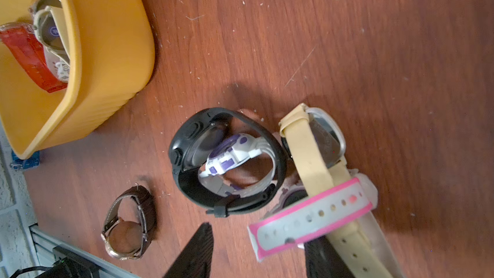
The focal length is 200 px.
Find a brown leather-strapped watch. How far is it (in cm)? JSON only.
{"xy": [138, 192], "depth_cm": 20.9}
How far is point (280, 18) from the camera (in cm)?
11.8
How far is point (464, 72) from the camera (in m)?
0.084
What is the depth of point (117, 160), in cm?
23.6
